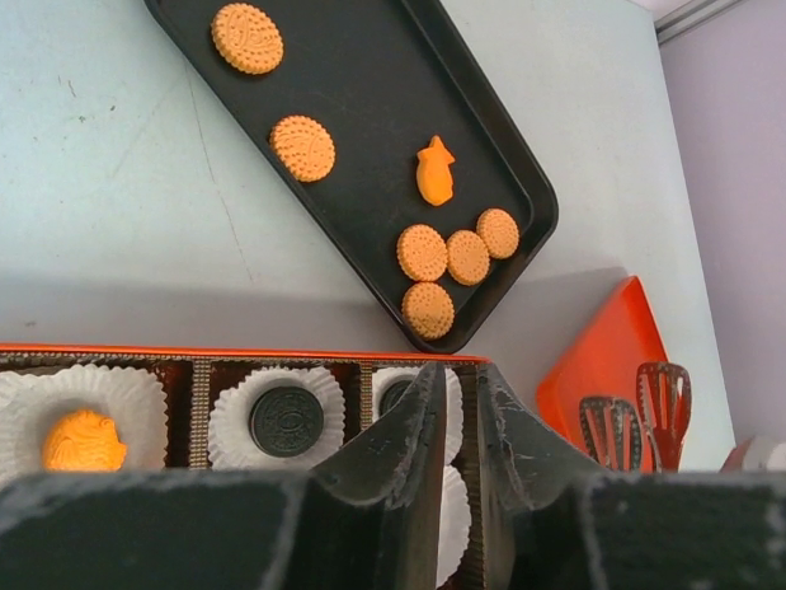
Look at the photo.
Q1. The gripper should back off from the black tray at (379, 73); which way should it move sideways?
A1. right

Q2. Would the gripper's fingertips need to travel more than 60 cm in a straight line to reach the orange fish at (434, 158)? Answer yes or no.
A2. no

